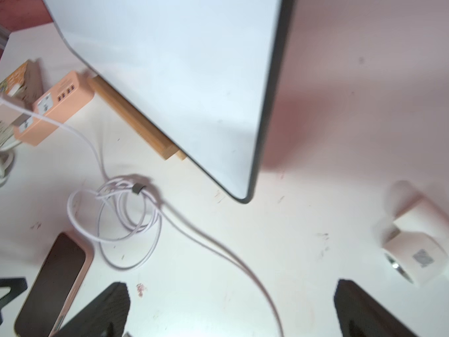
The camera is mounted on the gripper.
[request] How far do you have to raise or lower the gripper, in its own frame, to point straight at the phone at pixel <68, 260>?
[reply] 17.2cm down
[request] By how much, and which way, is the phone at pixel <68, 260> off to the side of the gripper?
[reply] 23.8cm to the left
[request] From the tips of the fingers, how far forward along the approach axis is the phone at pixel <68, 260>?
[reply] 17.2cm
